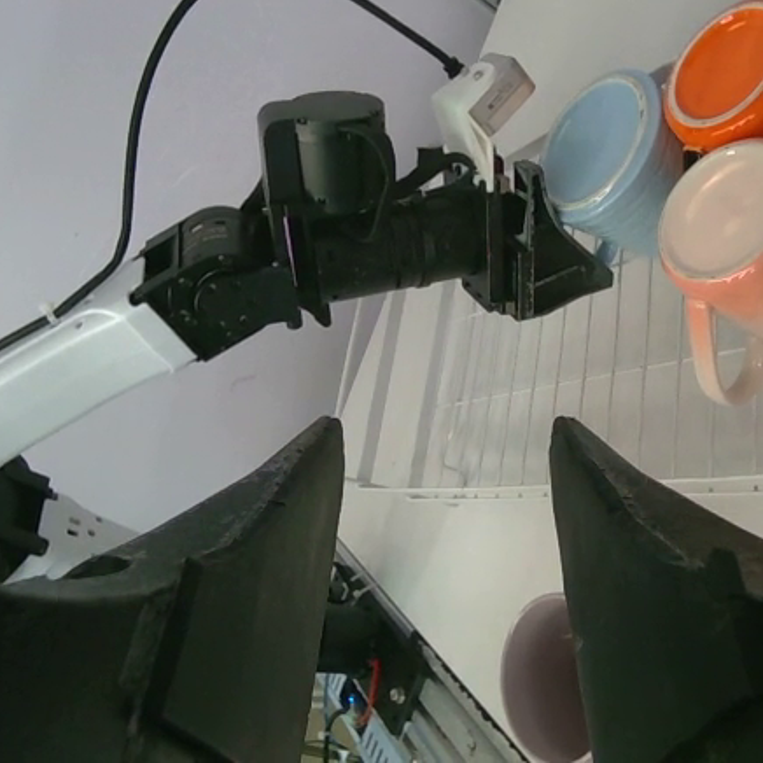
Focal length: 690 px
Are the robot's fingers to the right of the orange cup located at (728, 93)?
Nope.
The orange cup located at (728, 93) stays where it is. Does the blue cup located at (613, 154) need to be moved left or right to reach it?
right
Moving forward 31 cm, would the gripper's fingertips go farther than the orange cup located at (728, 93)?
Yep.
